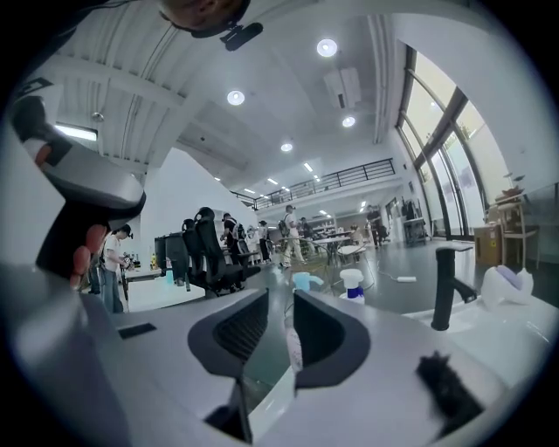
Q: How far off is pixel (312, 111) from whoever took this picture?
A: 4.09 meters
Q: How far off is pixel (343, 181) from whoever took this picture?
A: 5.63 meters
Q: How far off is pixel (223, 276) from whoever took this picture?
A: 1.11 meters
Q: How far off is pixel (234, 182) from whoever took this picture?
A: 8.17 meters
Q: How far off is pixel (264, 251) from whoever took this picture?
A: 4.74 meters
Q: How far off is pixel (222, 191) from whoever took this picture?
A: 4.18 meters
